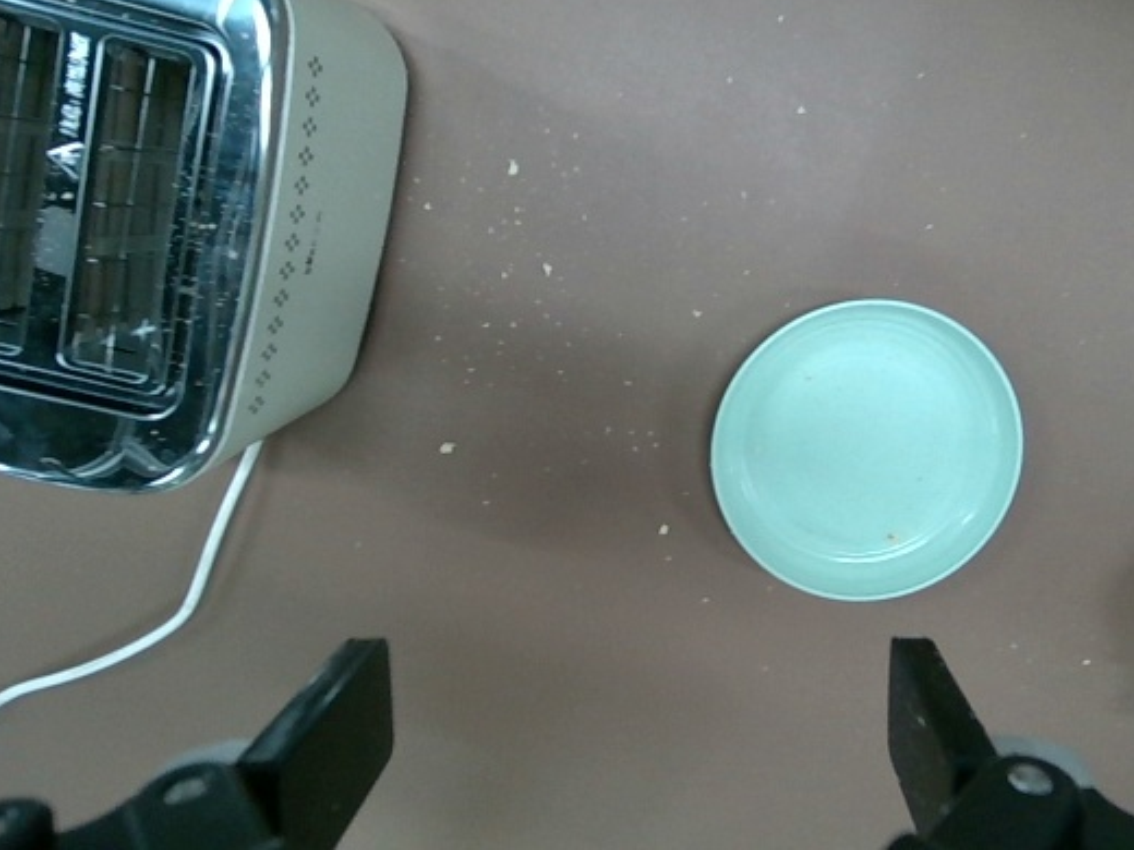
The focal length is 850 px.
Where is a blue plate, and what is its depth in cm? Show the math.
Location: (866, 430)
Opposite edges: (712, 451), (1021, 451)
Apparent size = 1021 - 712 = 309 px
True size: about 20.0 cm
Distance from the camera = focal length * true size / apparent size = 850 * 20.0 / 309 = 55.0 cm
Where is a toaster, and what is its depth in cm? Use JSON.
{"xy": [197, 107], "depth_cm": 33.6}
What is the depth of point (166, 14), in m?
0.329
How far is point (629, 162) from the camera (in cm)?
52.4
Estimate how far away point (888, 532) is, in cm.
56.2
